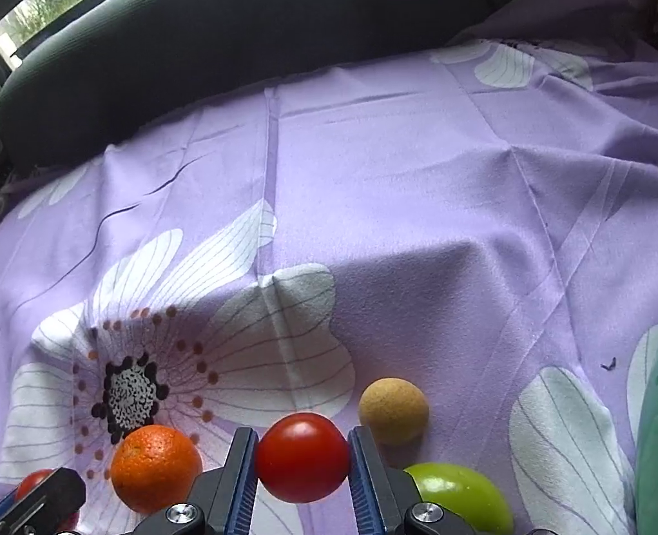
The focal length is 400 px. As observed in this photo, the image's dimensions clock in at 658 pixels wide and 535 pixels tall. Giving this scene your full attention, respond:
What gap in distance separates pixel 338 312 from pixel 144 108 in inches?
17.82

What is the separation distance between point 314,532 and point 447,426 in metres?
0.068

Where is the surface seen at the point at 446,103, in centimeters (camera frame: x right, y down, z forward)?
(9.6, -13.8, 29.9)

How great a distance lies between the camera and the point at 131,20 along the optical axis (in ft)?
1.333

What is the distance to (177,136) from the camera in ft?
1.293

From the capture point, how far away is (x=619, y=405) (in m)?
0.129

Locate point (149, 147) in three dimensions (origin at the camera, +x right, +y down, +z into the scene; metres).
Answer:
(-0.196, -0.141, 0.401)

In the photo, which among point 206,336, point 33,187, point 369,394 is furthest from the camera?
point 33,187

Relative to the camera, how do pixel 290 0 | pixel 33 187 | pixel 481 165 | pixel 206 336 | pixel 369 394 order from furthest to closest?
pixel 33 187 > pixel 290 0 > pixel 481 165 > pixel 206 336 > pixel 369 394

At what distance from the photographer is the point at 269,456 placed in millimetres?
101

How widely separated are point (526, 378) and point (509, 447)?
0.080 ft

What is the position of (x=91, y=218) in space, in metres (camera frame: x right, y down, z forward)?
(-0.232, -0.057, 0.342)

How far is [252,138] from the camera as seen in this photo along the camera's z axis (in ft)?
1.078

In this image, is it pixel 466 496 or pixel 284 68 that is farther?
pixel 284 68

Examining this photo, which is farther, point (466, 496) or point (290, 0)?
point (290, 0)

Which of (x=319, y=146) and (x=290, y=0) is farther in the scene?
(x=290, y=0)

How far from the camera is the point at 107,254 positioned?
0.259m

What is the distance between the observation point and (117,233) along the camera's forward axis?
278 mm

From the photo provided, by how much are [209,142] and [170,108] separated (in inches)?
6.66

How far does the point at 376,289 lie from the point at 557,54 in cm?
33.7

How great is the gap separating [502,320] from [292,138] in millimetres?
234

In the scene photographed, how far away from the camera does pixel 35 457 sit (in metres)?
0.167

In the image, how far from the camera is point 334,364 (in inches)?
6.72
